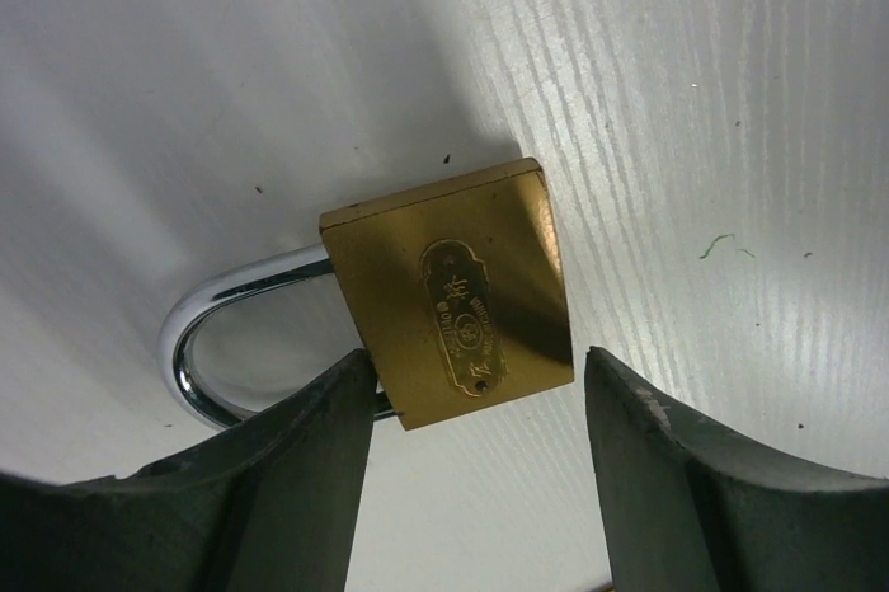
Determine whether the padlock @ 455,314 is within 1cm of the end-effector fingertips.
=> Nope
